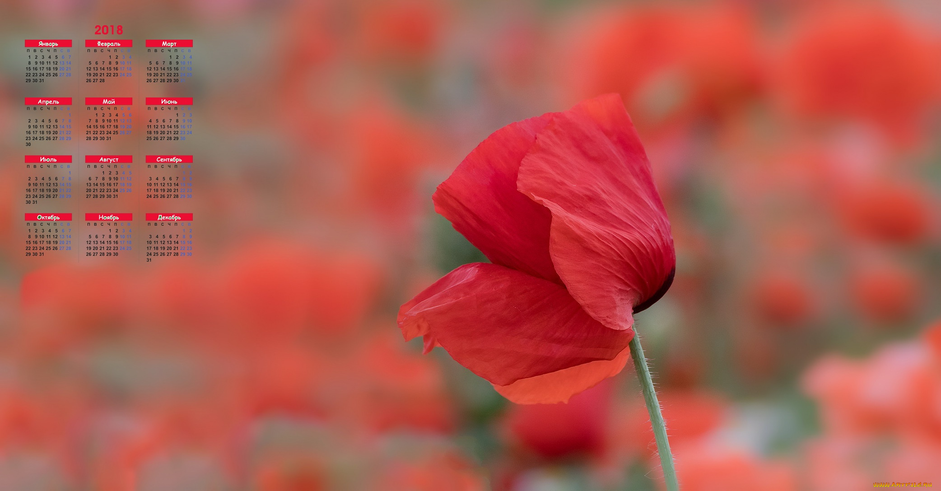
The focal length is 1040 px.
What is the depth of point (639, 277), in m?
0.201
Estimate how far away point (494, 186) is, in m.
0.199
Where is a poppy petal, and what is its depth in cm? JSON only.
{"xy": [600, 209], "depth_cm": 20.0}
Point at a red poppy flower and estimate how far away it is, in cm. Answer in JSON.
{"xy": [551, 255], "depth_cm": 18.6}
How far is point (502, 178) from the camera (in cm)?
19.8
